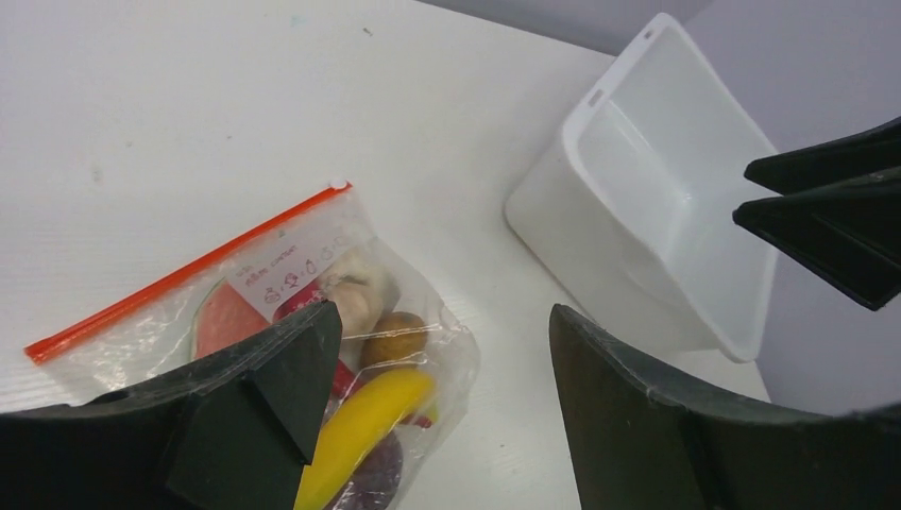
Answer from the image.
[request] Determine the left-right offset of the food at [395, 344] from the fingertips. Report lengths in inches.
[reply] Left 1.8 in.
[request] Determine the left-right offset of the curved yellow banana at [398, 390] from the fingertips. Report lengths in inches.
[reply] Left 1.5 in.
[request] Determine the left-right offset of the orange-red strip from the fingertips. Report lengths in inches.
[reply] Left 10.4 in.
[request] How far in front of the tool tip does the food at [395, 344] sit along the tool axis, ignoring sideways offset, in inches?
[reply] 3.9 in.
[request] How far is the curved yellow banana at [398, 390] from where the picture was taken, in inches?
[reply] 13.3 in.
